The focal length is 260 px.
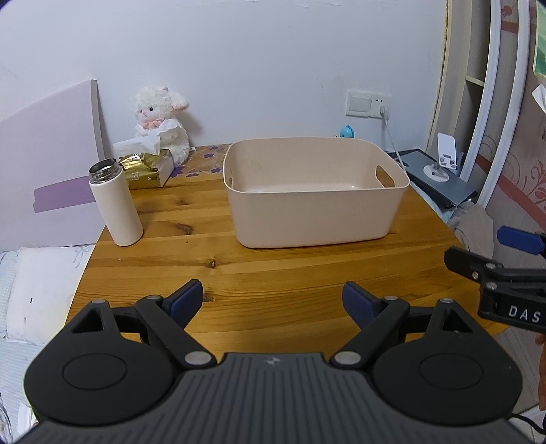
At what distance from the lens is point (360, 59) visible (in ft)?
2.112

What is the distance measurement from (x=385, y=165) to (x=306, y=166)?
6.46 inches

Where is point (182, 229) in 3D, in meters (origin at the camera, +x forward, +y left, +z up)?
(0.450, 0.168, -0.016)

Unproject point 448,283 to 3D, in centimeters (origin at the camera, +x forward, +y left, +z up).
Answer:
(34.1, -29.3, -10.5)

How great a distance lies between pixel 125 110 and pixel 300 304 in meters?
0.730

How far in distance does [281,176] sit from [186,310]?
442mm

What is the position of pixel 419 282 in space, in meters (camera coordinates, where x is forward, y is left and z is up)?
(0.350, -0.234, -0.098)

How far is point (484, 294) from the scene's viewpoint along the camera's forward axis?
103 mm

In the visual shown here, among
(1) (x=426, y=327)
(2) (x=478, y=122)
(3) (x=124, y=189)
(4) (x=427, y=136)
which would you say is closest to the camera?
(1) (x=426, y=327)

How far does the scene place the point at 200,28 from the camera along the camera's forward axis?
529mm

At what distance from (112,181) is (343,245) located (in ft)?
1.283

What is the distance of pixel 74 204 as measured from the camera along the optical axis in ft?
2.147

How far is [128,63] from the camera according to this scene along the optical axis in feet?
1.775

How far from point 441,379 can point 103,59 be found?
0.878 m

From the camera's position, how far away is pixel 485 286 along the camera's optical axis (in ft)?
0.347

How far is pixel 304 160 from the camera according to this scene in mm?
515

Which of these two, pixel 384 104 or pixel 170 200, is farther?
pixel 384 104

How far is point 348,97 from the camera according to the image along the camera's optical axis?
0.724 metres

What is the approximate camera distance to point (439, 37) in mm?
580

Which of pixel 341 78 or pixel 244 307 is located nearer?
pixel 244 307

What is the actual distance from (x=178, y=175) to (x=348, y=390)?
0.641 m

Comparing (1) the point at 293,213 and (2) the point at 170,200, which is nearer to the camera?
(1) the point at 293,213

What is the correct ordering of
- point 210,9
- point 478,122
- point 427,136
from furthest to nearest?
point 427,136
point 478,122
point 210,9
